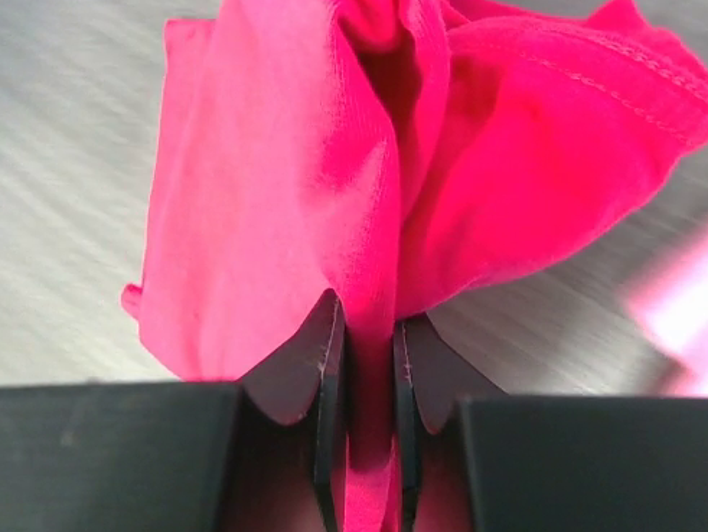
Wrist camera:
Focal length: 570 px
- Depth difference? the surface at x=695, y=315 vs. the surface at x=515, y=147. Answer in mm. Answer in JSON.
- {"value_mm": 52}
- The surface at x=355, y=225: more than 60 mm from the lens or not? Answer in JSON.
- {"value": true}
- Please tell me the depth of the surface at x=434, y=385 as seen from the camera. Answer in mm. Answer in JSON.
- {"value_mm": 85}
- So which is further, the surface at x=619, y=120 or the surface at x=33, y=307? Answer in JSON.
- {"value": "surface at x=33, y=307"}
